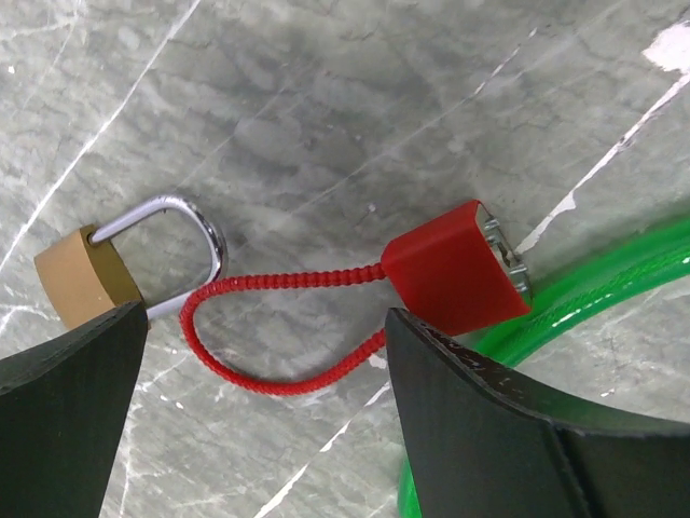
* **L/R of the brass padlock w.r.t. gripper:** Left
* **forward distance from the jaw tips along the gripper's pointing direction to the brass padlock:** 5 centimetres
